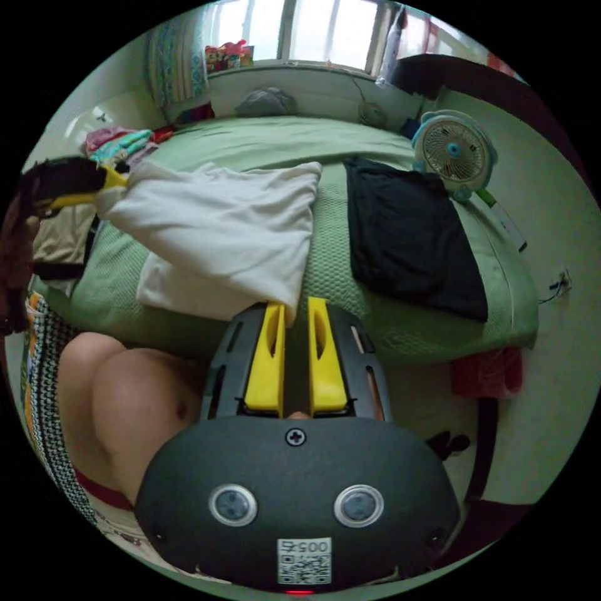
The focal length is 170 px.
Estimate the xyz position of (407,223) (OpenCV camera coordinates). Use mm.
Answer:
(209, -154, 277)

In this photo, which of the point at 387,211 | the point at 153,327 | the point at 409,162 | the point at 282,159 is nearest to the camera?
the point at 153,327

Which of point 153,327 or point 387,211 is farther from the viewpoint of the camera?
point 387,211

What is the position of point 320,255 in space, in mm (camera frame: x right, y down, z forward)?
(31, -69, 244)

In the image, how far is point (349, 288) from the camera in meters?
0.23

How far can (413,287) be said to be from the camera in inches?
8.50

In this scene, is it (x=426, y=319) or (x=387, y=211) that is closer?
(x=426, y=319)

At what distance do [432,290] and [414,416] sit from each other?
0.72 metres

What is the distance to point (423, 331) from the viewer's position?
23.3cm

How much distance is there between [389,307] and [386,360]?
0.09m

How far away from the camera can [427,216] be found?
0.983ft

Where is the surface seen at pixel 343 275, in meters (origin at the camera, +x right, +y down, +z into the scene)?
(0.061, -0.038, 0.231)

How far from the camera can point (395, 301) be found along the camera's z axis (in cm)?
22.6

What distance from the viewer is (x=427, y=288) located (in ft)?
0.72

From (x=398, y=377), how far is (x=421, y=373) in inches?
5.42

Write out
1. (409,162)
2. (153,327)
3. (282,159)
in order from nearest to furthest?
(153,327), (282,159), (409,162)

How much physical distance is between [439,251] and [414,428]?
78.0 cm

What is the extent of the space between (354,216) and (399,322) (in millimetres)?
189

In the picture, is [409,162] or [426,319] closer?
[426,319]

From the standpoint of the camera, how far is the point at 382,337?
0.23 metres

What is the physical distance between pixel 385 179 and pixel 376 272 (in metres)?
0.31

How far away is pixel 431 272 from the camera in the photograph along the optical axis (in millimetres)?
231

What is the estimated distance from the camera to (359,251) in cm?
23.0
